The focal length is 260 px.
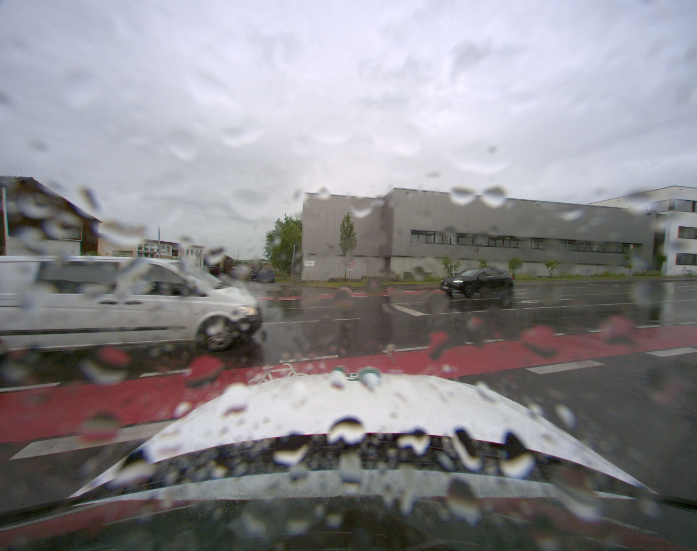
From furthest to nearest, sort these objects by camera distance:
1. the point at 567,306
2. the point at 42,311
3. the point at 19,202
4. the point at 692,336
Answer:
the point at 19,202 → the point at 567,306 → the point at 692,336 → the point at 42,311

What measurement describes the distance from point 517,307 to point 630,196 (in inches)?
1967

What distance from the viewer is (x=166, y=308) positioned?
4.83 m

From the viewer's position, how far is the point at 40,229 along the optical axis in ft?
70.1

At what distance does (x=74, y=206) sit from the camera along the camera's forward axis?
79.2 feet

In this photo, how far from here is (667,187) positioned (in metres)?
37.1

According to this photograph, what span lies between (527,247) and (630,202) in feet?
83.4

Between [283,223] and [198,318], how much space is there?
253 ft

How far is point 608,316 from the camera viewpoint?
889cm

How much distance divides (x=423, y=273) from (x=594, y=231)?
23.6 m

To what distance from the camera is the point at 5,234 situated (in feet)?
63.5

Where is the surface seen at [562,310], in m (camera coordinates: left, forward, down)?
(-7.91, 9.85, 1.38)

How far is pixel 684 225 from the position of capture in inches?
1450

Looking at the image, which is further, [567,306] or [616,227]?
[616,227]

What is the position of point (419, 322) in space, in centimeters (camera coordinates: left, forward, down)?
(-197, 775, 144)

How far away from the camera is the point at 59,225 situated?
75.1 ft

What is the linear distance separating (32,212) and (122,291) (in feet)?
89.9

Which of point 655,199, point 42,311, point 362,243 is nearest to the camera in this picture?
point 42,311

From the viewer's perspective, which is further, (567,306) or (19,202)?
(19,202)

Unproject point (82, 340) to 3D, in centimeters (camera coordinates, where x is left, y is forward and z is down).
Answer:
(465, 448, 112)

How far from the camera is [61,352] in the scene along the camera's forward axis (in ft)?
14.3

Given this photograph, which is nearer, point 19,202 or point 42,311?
point 42,311

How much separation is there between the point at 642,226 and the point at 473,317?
4382cm
